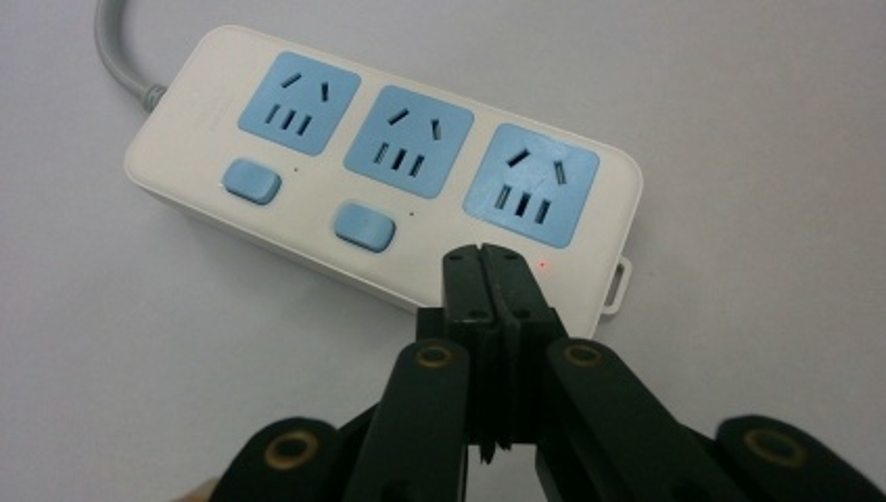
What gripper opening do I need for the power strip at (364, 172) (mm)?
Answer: about 72mm
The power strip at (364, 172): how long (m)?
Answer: about 0.165m
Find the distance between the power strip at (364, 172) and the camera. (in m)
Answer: about 0.146m
